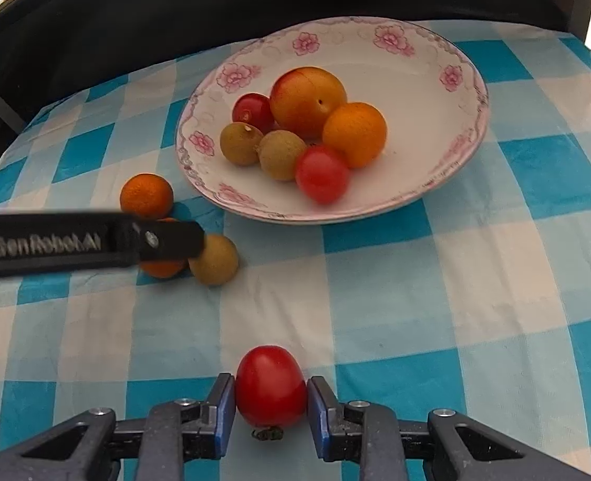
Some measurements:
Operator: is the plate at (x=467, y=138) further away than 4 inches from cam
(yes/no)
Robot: Yes.
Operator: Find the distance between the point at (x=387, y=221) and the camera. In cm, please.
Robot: 19.8 centimetres.
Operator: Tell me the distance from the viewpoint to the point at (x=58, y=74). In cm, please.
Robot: 34.4 centimetres.
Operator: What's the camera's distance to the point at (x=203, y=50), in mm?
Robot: 329 millimetres.
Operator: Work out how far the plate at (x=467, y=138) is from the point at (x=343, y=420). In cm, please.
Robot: 14.5 centimetres.
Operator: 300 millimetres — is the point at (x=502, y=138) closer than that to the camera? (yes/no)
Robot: Yes.
